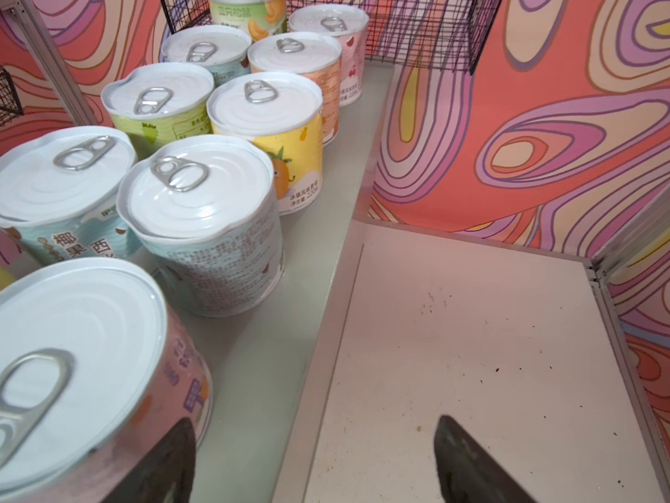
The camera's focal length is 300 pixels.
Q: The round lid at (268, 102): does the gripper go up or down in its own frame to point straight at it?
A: up
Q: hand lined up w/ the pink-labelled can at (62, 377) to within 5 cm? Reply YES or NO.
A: NO.
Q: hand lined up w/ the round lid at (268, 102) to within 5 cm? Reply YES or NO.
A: NO.
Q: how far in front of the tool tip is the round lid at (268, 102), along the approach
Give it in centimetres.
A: 16.1
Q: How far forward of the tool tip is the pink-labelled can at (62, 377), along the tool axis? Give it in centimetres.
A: 0.9
